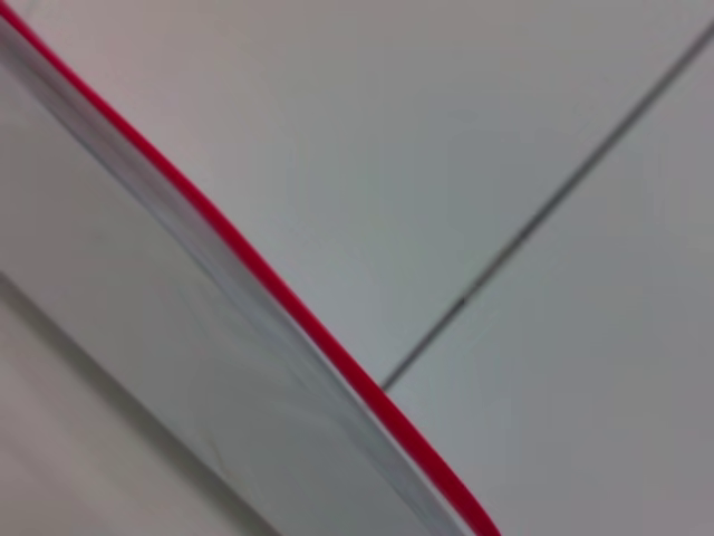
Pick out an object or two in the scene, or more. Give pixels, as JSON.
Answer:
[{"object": "zipper", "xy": [280, 295]}, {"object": "bag", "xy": [157, 324]}]

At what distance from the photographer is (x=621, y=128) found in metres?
0.30

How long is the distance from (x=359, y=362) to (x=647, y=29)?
0.21 metres

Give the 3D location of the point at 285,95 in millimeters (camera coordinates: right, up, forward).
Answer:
(-42, 92, 357)

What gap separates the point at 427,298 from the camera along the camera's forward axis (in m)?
0.34

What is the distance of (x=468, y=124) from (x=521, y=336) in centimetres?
10.5

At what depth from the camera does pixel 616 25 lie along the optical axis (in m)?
0.29

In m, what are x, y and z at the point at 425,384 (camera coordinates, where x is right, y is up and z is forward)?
(0.031, -0.059, 0.347)

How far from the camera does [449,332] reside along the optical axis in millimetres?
340

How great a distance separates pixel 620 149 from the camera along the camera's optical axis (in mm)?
299

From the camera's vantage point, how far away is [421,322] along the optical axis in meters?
0.34

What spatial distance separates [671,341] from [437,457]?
12.7 centimetres

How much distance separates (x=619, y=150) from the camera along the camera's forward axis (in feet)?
0.98

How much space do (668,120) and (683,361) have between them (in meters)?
0.10

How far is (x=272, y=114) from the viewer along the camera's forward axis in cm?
36.1
